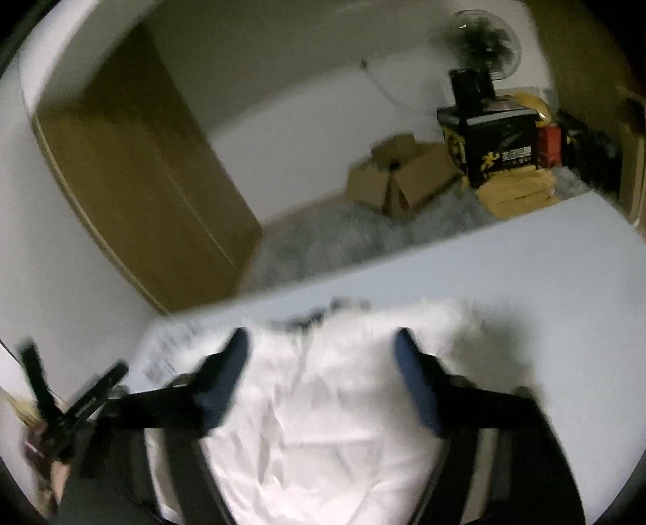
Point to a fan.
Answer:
(485,45)

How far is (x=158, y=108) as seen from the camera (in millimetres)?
930

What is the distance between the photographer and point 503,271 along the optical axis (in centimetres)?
32.2

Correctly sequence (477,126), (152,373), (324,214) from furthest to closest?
(324,214) > (477,126) > (152,373)

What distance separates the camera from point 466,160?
1014mm

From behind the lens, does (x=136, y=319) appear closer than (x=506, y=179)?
Yes

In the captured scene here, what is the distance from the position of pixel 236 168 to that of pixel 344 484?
1699 millimetres

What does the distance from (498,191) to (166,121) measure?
1758mm

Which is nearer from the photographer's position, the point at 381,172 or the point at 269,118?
the point at 381,172

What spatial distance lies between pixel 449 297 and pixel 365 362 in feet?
0.58

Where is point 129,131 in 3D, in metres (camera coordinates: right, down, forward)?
(-0.892, -0.650, 0.750)

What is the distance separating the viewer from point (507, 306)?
0.940ft

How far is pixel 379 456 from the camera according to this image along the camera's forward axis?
0.538ft

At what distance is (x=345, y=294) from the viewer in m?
0.45

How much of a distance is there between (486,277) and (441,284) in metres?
0.08

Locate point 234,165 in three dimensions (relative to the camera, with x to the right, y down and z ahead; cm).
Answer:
(-58.2, -70.4, 147.7)

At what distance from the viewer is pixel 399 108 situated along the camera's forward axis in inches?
46.59

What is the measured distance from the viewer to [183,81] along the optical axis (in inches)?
41.76
